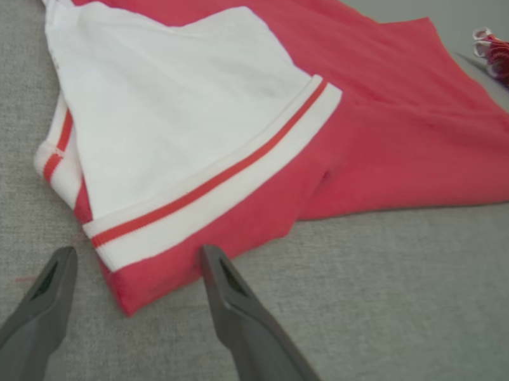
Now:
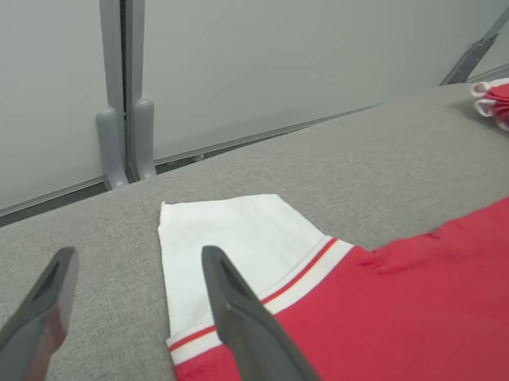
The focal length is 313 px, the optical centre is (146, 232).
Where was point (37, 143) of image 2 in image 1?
out of view
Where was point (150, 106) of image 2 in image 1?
out of view
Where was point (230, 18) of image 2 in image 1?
out of view
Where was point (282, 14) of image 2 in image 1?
out of view
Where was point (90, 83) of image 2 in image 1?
out of view
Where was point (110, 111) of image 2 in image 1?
out of view
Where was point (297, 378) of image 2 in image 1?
on the gripper
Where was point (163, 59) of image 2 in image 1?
out of view
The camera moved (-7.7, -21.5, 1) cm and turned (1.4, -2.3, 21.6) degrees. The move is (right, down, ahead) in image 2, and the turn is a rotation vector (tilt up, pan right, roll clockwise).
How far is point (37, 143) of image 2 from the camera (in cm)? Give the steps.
Same point in image 1: out of view, so can't triangulate
Depth ≈ 54.2 cm
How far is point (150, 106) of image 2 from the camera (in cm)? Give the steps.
Same point in image 1: out of view, so can't triangulate
Depth ≈ 57.4 cm
